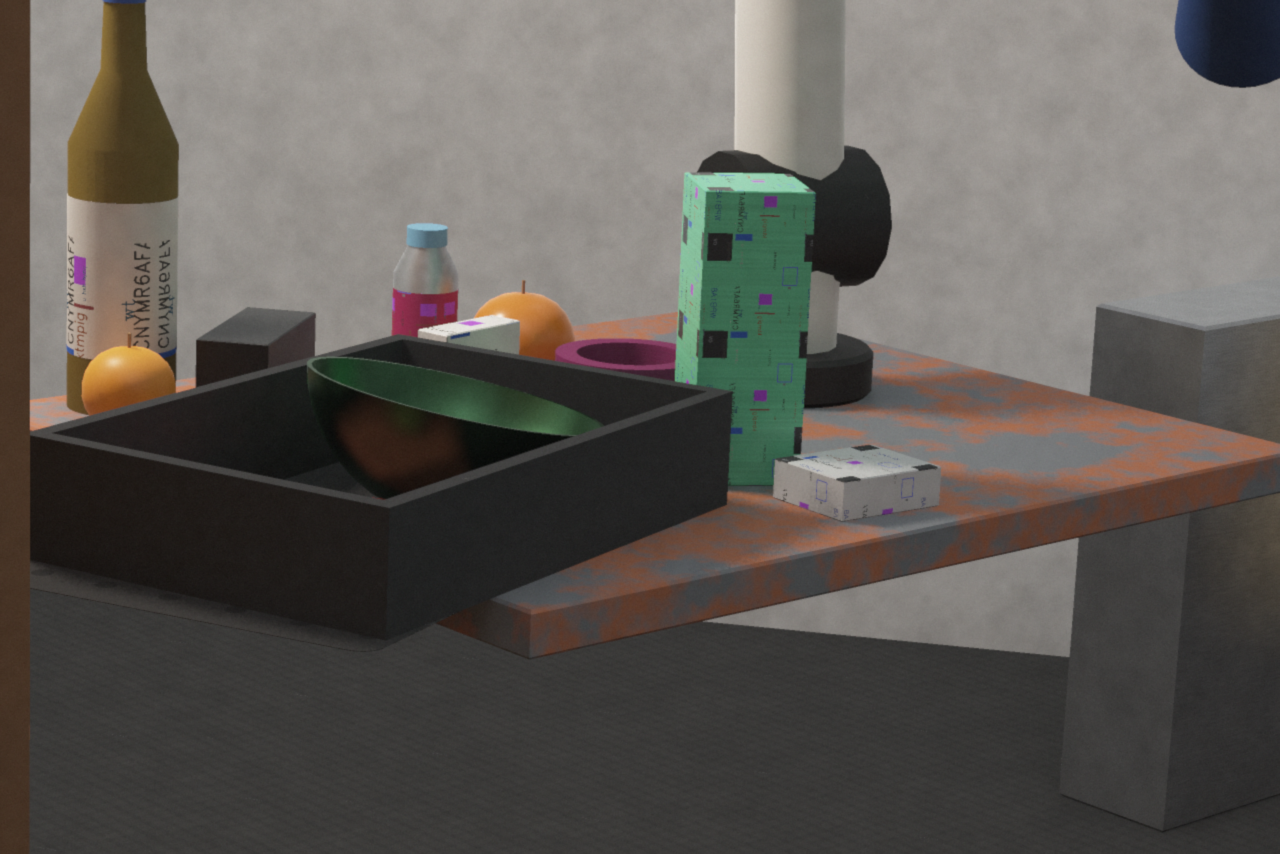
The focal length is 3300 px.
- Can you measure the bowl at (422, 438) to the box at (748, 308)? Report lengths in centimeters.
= 29
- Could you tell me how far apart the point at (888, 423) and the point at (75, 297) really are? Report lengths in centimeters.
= 58
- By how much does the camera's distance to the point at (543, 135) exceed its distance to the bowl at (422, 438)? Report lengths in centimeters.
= 255
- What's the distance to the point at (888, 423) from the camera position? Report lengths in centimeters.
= 237
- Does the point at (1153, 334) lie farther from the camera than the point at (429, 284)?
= Yes.
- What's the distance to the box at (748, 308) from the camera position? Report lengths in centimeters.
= 214
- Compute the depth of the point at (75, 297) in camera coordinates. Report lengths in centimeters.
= 228
